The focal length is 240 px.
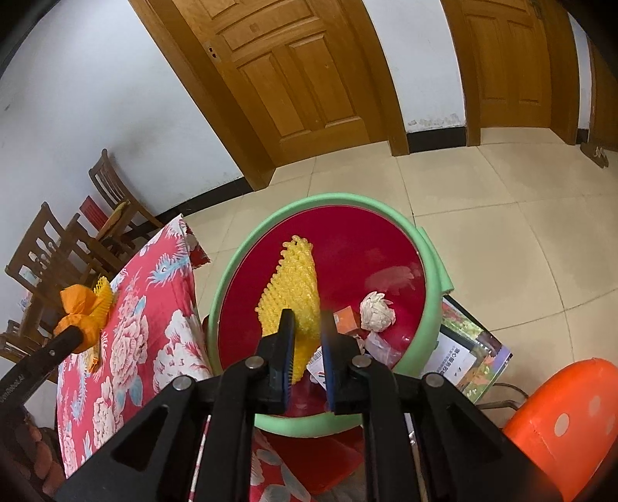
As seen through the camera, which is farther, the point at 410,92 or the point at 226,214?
the point at 226,214

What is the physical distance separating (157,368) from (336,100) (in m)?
1.424

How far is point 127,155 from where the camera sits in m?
1.296

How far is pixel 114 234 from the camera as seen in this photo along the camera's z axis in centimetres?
129.6

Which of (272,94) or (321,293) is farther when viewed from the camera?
(272,94)

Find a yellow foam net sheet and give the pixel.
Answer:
(291, 286)

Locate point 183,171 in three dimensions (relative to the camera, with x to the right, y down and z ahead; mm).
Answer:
(-863, -594, 1431)

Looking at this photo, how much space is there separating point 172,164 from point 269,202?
2.593 feet

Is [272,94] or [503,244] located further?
[272,94]

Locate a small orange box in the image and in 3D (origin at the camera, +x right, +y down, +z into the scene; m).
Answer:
(346,319), at (0.068, 0.108, 0.393)

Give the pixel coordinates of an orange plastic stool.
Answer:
(560, 417)

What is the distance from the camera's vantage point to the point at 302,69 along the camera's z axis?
1010 mm

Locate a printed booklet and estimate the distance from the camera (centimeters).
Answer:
(464, 348), 30.9 centimeters

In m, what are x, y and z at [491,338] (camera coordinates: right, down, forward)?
(0.323, 0.144, 0.303)

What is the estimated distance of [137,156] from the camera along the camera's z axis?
51.59 inches

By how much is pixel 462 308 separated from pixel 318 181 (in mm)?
1074

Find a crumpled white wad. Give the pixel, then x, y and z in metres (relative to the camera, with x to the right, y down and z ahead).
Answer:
[377,311], at (0.117, 0.092, 0.375)

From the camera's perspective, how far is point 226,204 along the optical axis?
62.00 inches

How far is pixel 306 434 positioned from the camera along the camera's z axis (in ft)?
0.425

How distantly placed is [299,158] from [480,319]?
1.381 meters

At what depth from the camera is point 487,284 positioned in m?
0.599

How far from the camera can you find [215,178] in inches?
57.93
